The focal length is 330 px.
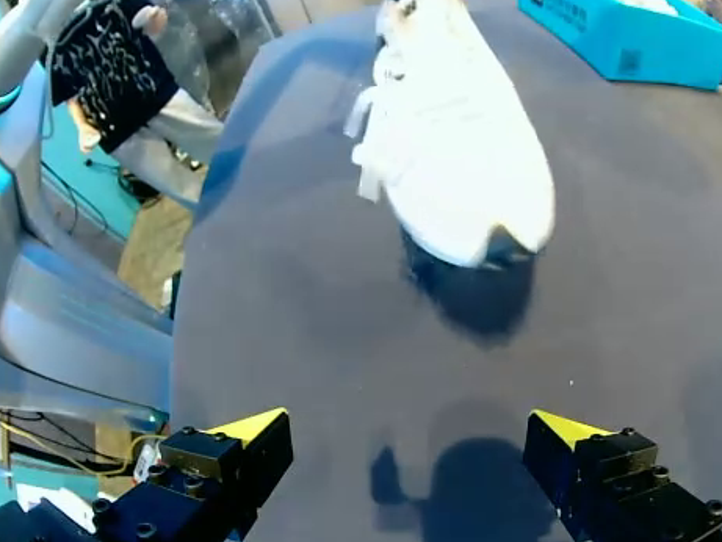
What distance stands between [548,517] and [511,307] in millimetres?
172

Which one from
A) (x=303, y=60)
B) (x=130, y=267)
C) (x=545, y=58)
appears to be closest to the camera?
(x=545, y=58)

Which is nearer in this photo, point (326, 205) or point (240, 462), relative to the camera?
point (240, 462)

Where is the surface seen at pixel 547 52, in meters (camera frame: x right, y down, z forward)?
(0.288, -0.375, 0.394)

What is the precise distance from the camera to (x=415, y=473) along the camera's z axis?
0.210 m

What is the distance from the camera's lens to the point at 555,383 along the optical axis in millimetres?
205

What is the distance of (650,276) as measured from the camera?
0.208 m

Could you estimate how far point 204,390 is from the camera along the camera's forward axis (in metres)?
0.304

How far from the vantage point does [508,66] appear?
39.4 centimetres

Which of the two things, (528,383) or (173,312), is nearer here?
(528,383)

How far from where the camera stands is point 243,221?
0.394m

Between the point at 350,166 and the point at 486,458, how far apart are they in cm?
32.9

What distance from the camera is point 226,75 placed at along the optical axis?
1.927 meters

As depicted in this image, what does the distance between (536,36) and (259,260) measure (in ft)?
1.952

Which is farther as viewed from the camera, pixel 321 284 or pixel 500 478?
pixel 321 284

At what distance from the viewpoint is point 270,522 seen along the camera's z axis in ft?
0.729

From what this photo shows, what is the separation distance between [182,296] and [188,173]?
115.2cm

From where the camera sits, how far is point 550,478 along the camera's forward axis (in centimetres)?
7.9

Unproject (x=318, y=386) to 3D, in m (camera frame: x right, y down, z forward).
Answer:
(-0.038, 0.097, 0.267)

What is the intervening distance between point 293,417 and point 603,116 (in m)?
0.490

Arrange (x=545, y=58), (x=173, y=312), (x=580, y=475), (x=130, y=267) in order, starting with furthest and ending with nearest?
(x=130, y=267)
(x=173, y=312)
(x=545, y=58)
(x=580, y=475)

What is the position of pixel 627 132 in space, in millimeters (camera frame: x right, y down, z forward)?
(316, -183, 281)

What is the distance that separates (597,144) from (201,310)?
0.495m
